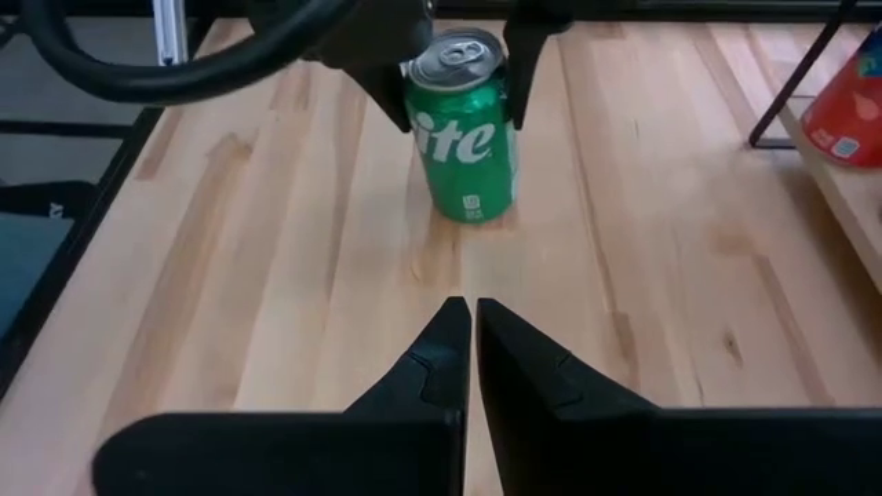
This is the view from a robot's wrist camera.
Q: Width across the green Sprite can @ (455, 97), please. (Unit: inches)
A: About 2.2 in
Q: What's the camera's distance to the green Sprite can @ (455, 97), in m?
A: About 0.237 m
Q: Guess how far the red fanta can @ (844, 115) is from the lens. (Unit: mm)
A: About 281 mm
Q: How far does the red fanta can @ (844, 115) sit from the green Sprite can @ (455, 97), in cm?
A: About 25.3 cm
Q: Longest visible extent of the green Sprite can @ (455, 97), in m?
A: About 0.124 m
